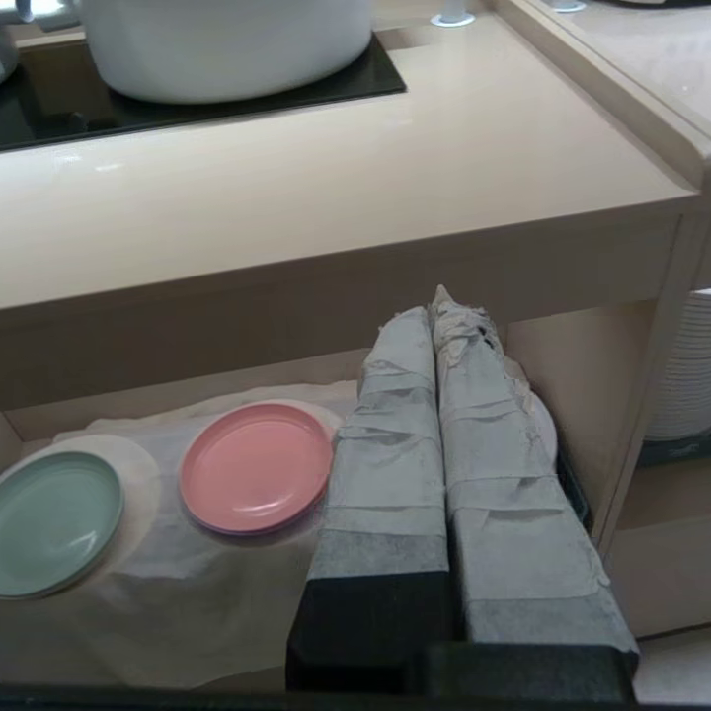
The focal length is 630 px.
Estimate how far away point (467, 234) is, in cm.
44.1
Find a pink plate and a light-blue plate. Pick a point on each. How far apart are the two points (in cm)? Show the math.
Pink plate: at (256, 462), depth ≈ 81.1 cm
Light-blue plate: at (41, 526), depth ≈ 76.7 cm
Gap across the image ≈ 26.7 cm
Depth gap = 81.1 − 76.7 = 4.4 cm
Distance = √(gap across the image² + depth gap²) = √(26.7² + 4.4²) = 27.1 cm
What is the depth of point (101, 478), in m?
0.793
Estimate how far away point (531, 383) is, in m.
0.925
